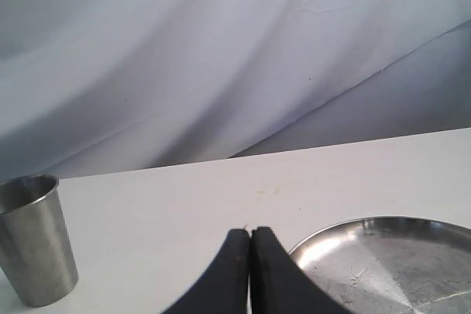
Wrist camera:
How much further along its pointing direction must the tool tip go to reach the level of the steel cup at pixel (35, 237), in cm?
21.3 centimetres
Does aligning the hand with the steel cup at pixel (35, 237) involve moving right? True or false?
false
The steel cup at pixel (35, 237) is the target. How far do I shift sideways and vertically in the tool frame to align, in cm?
19.9 centimetres left; 11.4 centimetres down
